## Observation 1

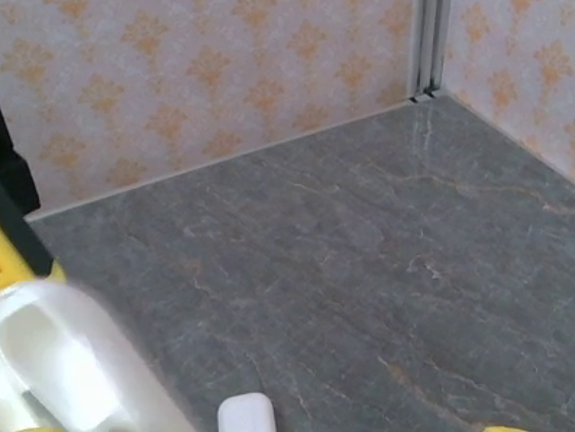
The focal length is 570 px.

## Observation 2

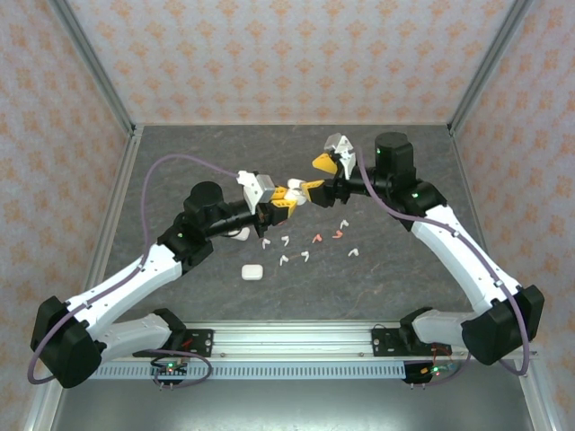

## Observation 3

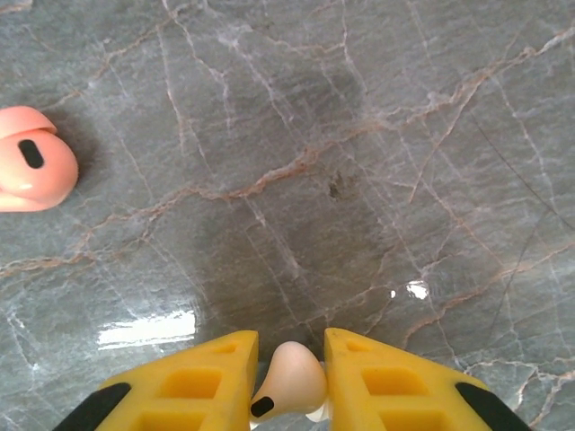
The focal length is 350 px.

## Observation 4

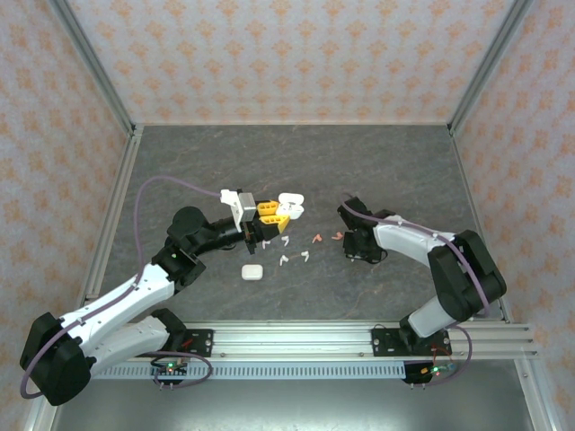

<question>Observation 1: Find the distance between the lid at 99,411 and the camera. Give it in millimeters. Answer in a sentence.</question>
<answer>The camera is separated from the lid at 99,411 by 96 millimetres.</answer>
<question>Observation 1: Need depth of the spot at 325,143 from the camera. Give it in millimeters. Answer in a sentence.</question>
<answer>The estimated depth of the spot at 325,143 from the camera is 758 millimetres.</answer>
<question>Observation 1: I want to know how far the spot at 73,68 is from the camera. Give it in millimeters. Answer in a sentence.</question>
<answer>The camera is separated from the spot at 73,68 by 686 millimetres.</answer>
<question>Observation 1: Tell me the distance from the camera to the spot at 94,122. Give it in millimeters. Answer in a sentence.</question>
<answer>From where the picture was taken, the spot at 94,122 is about 735 millimetres away.</answer>
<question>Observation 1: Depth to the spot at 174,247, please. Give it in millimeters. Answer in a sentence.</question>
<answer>The spot at 174,247 has a depth from the camera of 623 millimetres.</answer>
